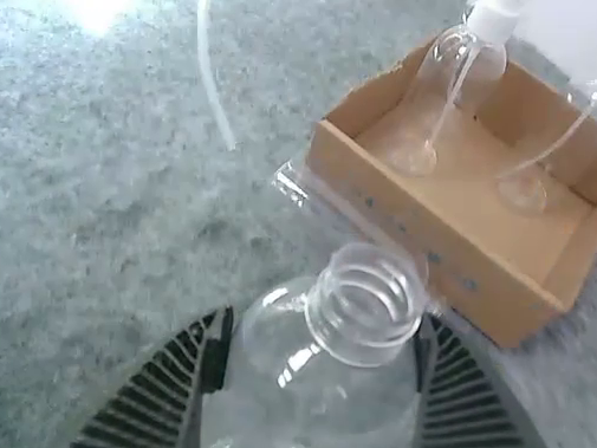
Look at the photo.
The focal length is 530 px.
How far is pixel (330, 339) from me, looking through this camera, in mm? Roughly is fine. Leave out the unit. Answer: 114
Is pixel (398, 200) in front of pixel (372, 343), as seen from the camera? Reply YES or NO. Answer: NO.
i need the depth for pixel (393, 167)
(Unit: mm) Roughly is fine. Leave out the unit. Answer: 353
